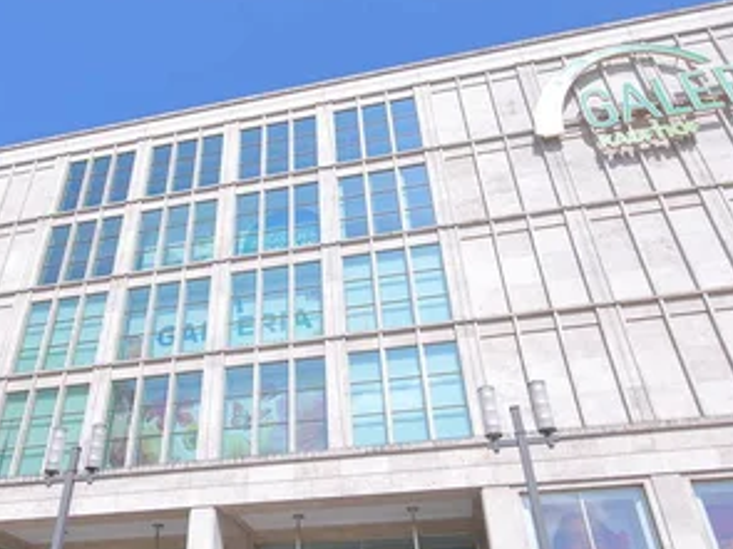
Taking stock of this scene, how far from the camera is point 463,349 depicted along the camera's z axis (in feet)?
82.4

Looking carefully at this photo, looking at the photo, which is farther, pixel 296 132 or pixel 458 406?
pixel 296 132

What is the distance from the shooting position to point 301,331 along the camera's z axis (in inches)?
1056

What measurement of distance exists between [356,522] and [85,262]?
17.1 metres

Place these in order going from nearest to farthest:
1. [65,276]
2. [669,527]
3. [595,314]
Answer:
[669,527] → [595,314] → [65,276]

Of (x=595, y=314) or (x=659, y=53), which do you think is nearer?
(x=595, y=314)

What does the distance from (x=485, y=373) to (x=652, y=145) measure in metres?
12.0

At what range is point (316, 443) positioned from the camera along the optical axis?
24.0 meters

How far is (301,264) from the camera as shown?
94.8ft

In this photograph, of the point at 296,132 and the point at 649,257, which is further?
the point at 296,132

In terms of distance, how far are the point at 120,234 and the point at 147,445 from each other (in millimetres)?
11303

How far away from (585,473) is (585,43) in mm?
20349

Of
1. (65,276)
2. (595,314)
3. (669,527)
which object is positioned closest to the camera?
(669,527)

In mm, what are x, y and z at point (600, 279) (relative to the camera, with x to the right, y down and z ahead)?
(8131, 218, 25784)

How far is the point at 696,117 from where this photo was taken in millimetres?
29669

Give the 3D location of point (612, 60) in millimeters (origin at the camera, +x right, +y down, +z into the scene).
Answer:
(10555, -9368, 32283)

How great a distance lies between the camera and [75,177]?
1345 inches

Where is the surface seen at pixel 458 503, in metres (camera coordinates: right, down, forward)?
(2.97, 7.74, 23.40)

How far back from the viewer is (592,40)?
33.2 m

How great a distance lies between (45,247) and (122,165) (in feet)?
19.5

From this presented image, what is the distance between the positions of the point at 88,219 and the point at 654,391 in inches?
1002

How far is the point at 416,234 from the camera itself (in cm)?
2868

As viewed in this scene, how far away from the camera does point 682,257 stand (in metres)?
26.0
